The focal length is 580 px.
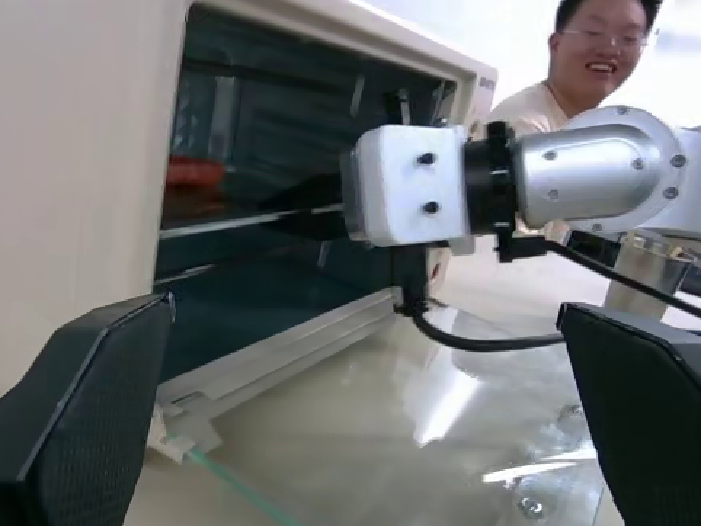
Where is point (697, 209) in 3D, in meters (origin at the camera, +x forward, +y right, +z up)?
(0.259, 0.153, 0.023)

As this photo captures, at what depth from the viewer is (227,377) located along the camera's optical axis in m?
0.253

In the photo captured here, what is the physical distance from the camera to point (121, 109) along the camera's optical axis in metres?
0.168

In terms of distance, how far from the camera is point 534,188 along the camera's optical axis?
0.250 m

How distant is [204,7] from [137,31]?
2.1 centimetres

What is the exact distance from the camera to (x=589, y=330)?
0.311ft

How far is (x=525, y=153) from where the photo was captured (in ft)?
0.824

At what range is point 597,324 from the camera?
0.092 m

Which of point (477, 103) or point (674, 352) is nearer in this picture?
point (674, 352)

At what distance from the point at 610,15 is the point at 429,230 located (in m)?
0.905

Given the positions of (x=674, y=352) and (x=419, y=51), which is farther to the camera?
(x=419, y=51)

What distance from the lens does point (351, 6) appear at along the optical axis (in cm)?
21.4

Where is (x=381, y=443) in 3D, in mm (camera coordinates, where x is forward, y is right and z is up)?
(295, 16, -94)

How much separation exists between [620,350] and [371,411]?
24.7 cm

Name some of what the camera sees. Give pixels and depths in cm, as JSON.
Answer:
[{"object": "person", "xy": [588, 47], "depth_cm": 97.8}]

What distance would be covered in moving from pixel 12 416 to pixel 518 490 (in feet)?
0.886

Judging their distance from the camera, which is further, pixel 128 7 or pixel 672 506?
pixel 128 7

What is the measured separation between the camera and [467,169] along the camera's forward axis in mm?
252
